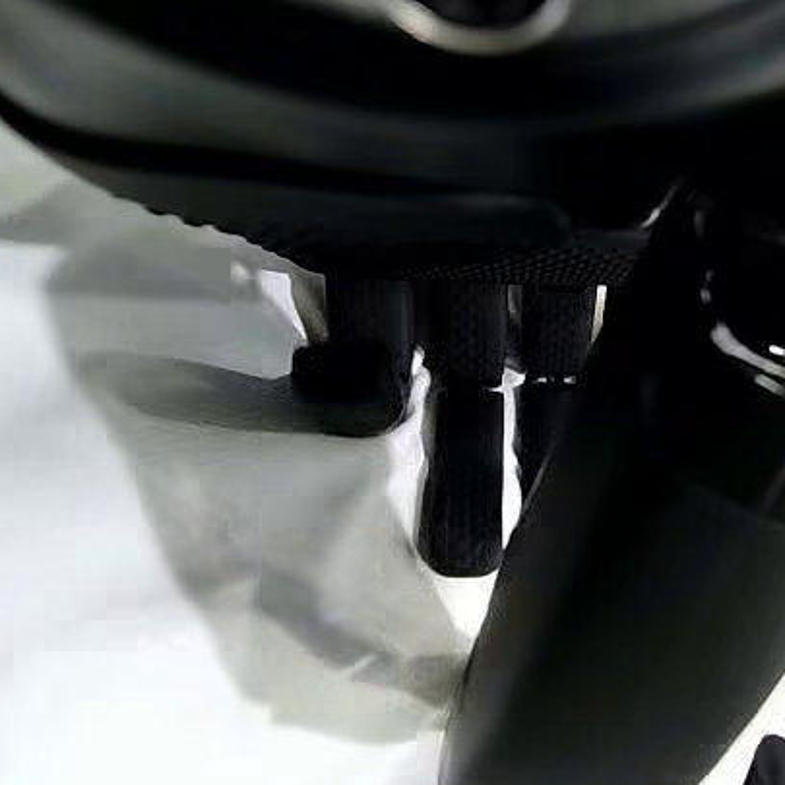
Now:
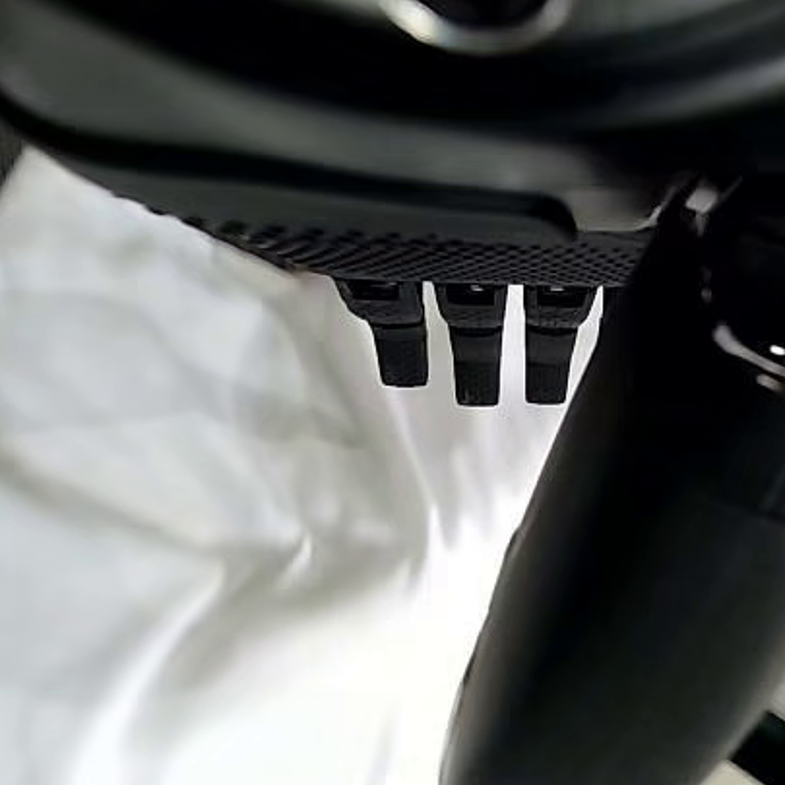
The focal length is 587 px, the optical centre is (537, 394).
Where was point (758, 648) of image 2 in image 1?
on the gripper
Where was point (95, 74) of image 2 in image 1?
on the gripper
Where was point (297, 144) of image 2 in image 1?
on the gripper
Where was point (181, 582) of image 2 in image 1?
out of view
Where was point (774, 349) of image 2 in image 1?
on the gripper
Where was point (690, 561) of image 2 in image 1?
on the gripper
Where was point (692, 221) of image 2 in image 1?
on the gripper
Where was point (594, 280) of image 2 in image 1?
on the gripper
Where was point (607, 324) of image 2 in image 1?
on the gripper
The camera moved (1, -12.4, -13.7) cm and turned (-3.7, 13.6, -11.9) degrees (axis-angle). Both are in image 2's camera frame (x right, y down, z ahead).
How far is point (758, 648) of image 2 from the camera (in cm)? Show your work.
Match in image 1: it moves with the camera, so can't triangulate
Depth ≈ 6.4 cm
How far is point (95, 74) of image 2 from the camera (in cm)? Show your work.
Match in image 1: it moves with the camera, so can't triangulate
Depth ≈ 5.3 cm
